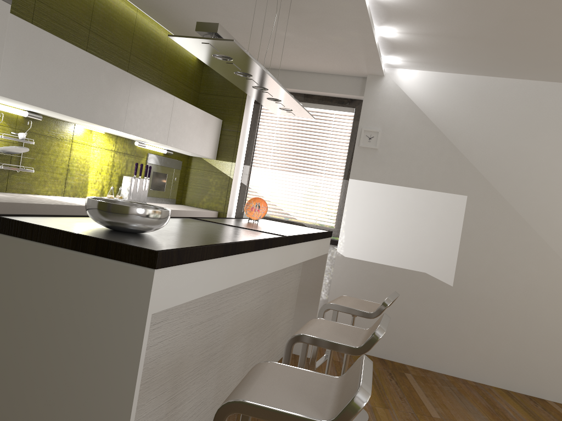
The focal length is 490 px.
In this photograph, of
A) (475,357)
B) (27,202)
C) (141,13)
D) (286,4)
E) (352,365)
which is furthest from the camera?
(475,357)

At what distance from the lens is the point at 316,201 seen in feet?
16.9

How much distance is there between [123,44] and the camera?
397 cm

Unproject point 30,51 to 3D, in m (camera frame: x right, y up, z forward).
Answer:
(-1.39, 0.88, 2.69)

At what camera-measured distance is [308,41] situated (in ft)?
13.2

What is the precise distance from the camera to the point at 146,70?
171 inches

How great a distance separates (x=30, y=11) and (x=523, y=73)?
3.83 meters

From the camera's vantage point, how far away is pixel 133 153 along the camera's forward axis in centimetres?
436

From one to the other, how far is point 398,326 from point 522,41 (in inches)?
104

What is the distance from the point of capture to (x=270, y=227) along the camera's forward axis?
11.2 feet

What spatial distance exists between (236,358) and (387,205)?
231 centimetres

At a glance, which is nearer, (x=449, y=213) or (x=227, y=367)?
(x=227, y=367)

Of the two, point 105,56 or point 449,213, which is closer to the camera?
point 105,56

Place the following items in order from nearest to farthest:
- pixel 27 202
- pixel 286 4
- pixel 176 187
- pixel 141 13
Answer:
pixel 27 202 → pixel 286 4 → pixel 141 13 → pixel 176 187

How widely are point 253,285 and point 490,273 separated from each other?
2448mm

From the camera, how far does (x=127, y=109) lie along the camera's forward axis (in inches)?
143

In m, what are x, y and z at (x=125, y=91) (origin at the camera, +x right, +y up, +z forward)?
(-1.13, 0.87, 3.56)

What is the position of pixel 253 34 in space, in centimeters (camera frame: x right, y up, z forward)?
(-23, 148, 411)

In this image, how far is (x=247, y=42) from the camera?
14.3 feet

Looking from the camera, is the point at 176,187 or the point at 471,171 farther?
the point at 176,187

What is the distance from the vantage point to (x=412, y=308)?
4.56 meters

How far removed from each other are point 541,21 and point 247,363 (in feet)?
9.61

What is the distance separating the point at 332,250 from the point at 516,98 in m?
2.18
